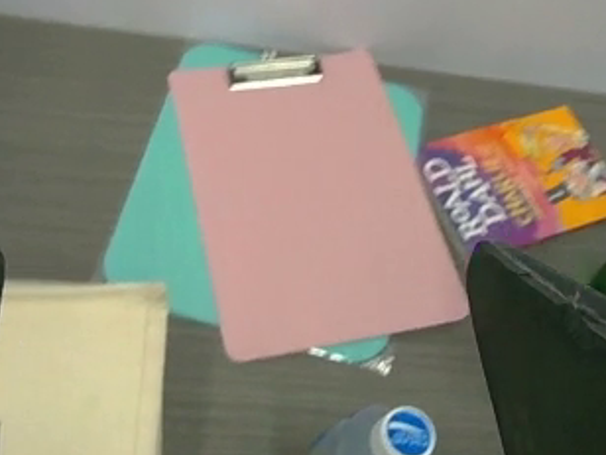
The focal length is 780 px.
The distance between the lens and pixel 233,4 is 0.753 meters.
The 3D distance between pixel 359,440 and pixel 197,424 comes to 0.192 meters.
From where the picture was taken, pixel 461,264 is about 0.714 meters away.
